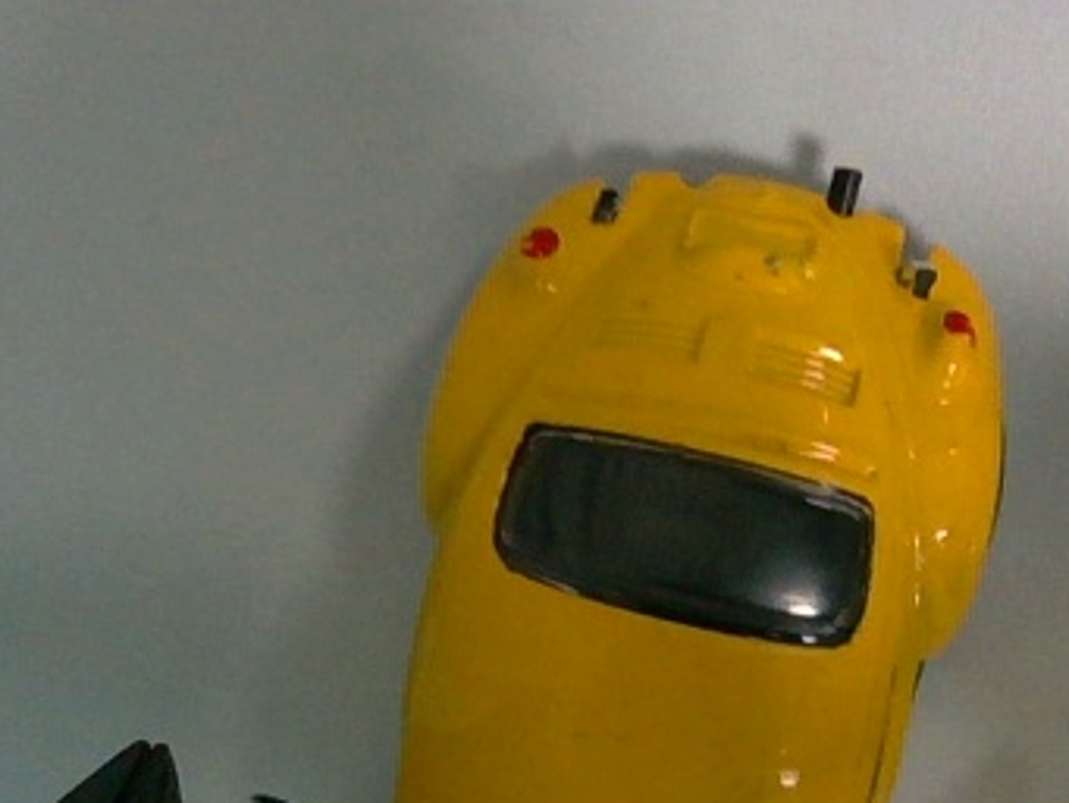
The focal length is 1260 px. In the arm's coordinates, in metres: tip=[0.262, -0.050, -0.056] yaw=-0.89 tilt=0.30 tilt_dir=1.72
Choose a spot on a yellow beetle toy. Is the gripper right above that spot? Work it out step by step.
Yellow beetle toy: at (681, 723)
Going straight down, the gripper lands at: (660, 752)
Offset right in the image ≈ 0.004 m
Offset up in the image ≈ 0.011 m
Image right, in the arm's axes = (cos(yaw), sin(yaw)) = (cos(-0.89), sin(-0.89)) = (0.629, -0.777)
Image up, in the arm's axes = (-sin(yaw), cos(yaw)) = (0.777, 0.629)
Move = offset right × image right + offset up × image up = 0.004 × (0.629, -0.777) + 0.011 × (0.777, 0.629) = (0.011, 0.004) m
Target = tip + move = (0.262, -0.050) + (0.011, 0.004) = (0.273, -0.046) m
Distance to move = √(0.011² + 0.004²) = 0.012 m
Lined up (within 0.02 m)? 0.012 < 0.02, so yes
